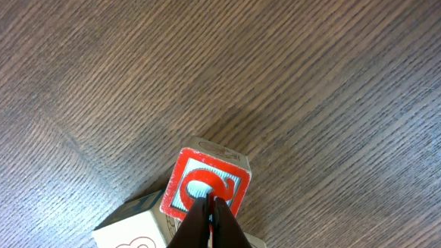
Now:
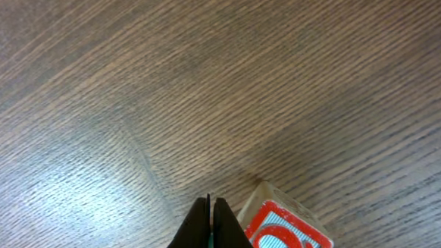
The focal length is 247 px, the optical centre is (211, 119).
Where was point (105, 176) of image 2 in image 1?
[38, 167]
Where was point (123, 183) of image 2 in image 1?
[57, 170]
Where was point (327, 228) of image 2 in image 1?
[253, 164]
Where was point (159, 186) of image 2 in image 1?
[92, 164]
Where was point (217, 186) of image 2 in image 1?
[145, 149]
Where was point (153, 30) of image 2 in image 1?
[48, 12]
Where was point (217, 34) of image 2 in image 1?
[112, 2]
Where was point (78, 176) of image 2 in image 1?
[11, 174]
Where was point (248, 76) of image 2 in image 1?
[149, 38]
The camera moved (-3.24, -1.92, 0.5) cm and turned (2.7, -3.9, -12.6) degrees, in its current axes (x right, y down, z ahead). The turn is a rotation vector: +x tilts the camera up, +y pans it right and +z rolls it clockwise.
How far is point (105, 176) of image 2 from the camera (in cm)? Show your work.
Match in image 1: (38, 167)
Lens distortion: small
Corrected for the turn = (38, 167) rotated by (-2.7, 3.9, 12.6) degrees = (54, 141)
Shift in x = 54 - 105 = -51 px
Pixels from centre = 54 - 211 = -157 px
Depth = (focal length * move right - pixels from centre * move ahead) / shift = (247 * (-3.24) - (-157) * 0.5) / (-51) = (-800.28 - (-78.5)) / (-51) = -721.78 / (-51) = 14.2 cm
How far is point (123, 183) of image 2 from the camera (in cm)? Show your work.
Match in image 1: (57, 170)
Lens distortion: small
Corrected for the turn = (57, 170) rotated by (-2.7, 3.9, 12.6) degrees = (70, 148)
Shift in x = 70 - 123 = -53 px
Pixels from centre = 70 - 211 = -141 px
Depth = (focal length * move right - pixels from centre * move ahead) / shift = (247 * (-3.24) - (-141) * 0.5) / (-53) = (-800.28 - (-70.5)) / (-53) = -729.78 / (-53) = 13.8 cm
